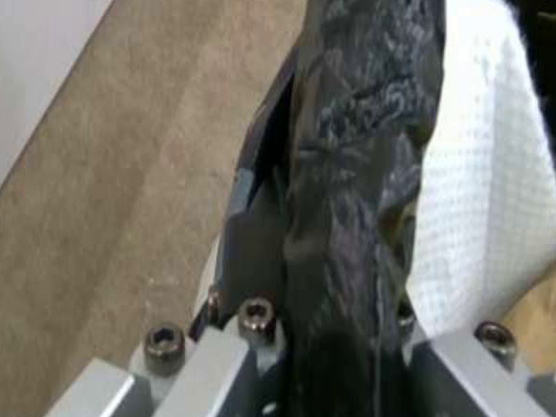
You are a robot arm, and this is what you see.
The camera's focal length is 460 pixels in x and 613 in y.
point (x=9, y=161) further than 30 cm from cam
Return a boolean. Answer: True
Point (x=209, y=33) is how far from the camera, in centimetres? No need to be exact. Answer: Roughly 67 cm from the viewpoint.
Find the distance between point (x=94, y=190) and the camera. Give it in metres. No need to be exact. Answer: 0.54 m, roughly.
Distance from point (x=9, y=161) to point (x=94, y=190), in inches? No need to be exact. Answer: 4 in or so.
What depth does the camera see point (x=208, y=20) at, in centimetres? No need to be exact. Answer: Approximately 68 cm.
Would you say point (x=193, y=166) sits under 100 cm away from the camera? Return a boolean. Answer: True
